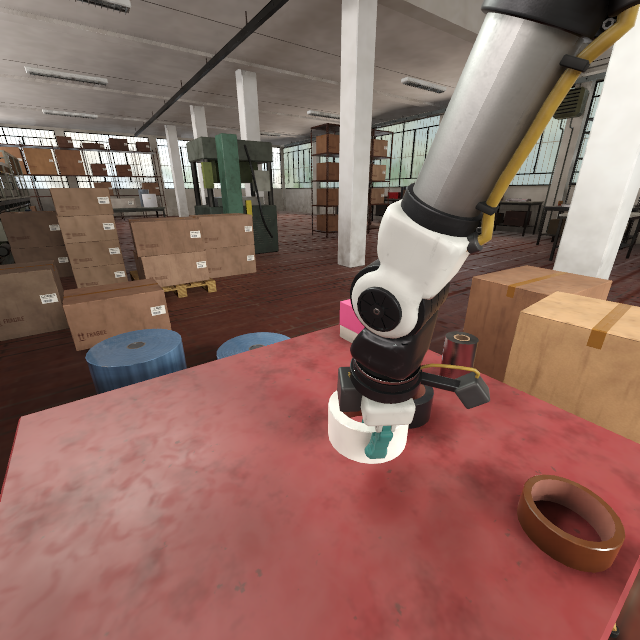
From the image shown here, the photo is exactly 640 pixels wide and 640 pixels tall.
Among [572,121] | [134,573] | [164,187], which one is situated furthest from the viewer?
[164,187]

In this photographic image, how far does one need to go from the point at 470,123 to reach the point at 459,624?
40.1 centimetres

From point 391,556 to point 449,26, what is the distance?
6923 millimetres

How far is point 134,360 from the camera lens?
152.4 centimetres

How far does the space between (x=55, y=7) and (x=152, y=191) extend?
10421 mm

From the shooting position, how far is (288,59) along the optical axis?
6.23 metres

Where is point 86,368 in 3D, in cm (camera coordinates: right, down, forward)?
(-165.8, 34.4, 227.7)

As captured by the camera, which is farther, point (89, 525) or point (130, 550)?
point (89, 525)

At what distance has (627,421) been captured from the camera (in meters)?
1.09

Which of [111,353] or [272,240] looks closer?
[111,353]

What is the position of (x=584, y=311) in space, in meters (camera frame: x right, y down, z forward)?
(1.038, -0.033, 1.259)

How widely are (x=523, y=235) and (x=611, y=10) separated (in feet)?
33.16

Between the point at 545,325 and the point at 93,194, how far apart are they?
15.067 ft

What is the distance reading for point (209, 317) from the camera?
3182mm

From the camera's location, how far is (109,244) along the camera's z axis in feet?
13.13

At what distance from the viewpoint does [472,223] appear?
7.70 inches

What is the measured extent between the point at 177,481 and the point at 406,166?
13323 mm

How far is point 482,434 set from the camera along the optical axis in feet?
1.70

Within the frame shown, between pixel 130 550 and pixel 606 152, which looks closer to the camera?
pixel 130 550

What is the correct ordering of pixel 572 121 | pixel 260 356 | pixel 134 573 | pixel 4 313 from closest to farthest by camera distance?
pixel 134 573 → pixel 260 356 → pixel 4 313 → pixel 572 121

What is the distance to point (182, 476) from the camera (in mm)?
444

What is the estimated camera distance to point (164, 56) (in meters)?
6.06

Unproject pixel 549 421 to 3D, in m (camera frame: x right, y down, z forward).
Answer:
(0.390, 0.173, 0.545)
